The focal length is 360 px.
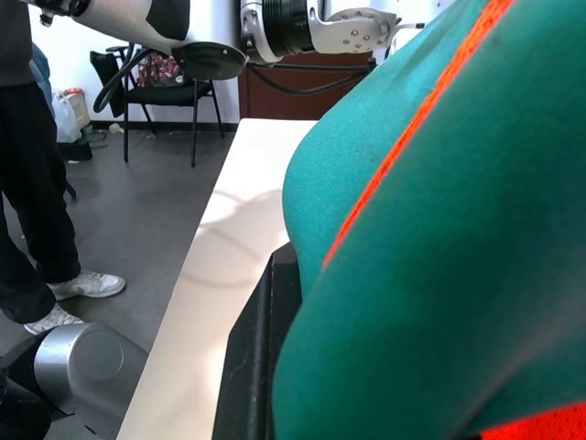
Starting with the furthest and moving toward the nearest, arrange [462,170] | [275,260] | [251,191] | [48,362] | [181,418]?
[251,191], [48,362], [181,418], [275,260], [462,170]

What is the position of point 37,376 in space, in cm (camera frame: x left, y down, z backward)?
(24.0, 15.1, -34.2)

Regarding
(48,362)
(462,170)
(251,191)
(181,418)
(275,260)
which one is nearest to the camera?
(462,170)

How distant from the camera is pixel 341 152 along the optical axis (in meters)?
0.070

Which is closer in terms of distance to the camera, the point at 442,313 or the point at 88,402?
the point at 442,313

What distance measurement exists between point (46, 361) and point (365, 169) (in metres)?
0.401

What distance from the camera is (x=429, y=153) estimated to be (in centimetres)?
4.9

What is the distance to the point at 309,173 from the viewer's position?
0.245 feet

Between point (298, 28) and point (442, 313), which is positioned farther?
point (298, 28)

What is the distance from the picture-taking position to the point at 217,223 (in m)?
0.420

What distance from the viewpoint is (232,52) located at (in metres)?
0.308

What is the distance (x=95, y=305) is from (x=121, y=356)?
3.031 feet

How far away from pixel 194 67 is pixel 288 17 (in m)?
0.094

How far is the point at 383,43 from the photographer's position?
298mm

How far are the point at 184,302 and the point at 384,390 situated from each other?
30.8 centimetres

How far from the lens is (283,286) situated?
7.1 cm

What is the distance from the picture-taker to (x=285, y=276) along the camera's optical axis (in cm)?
7.4

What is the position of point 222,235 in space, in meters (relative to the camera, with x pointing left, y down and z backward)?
(0.073, 0.018, -0.403)

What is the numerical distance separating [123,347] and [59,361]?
65 mm

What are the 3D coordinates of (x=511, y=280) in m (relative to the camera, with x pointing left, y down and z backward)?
(-0.030, 0.008, -0.048)

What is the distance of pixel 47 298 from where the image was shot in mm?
1105

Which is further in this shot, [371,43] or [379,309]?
[371,43]

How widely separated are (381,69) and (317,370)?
0.061 meters
